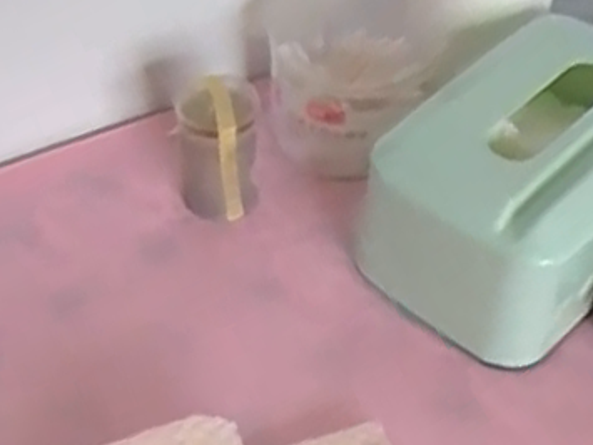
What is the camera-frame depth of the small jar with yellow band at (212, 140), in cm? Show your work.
Edge pixels: (215, 76), (215, 220)
Real span across the line of sight ≈ 8.4 cm
Span in pixels = 220 − 76 = 144 px
Focal length ≈ 1010 px
Distance = focal length × real span ÷ span in pixels = 1010 × 8.4 ÷ 144 = 58.9 cm
